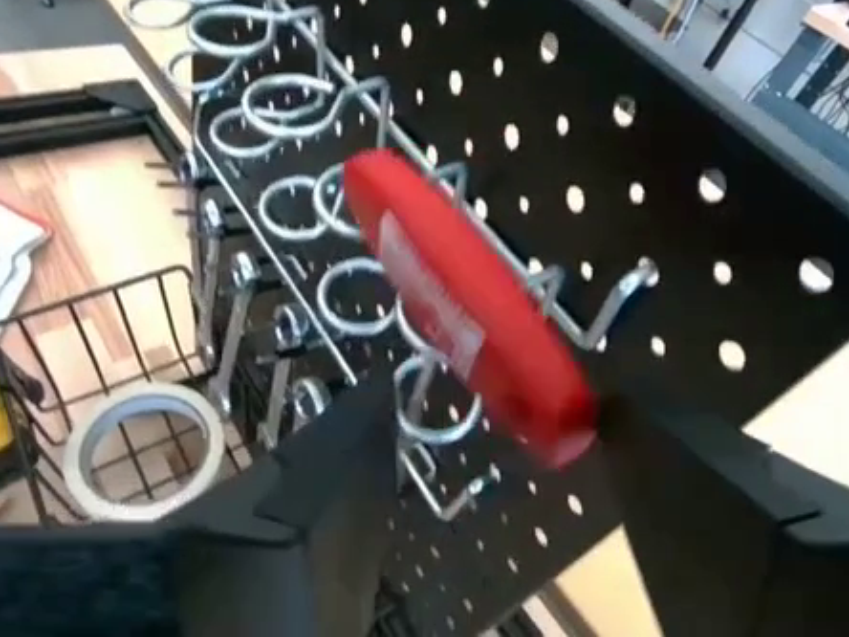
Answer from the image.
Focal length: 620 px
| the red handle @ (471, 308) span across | 0.021 m |
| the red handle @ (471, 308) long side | 0.072 m |
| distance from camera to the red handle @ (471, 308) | 0.109 m |
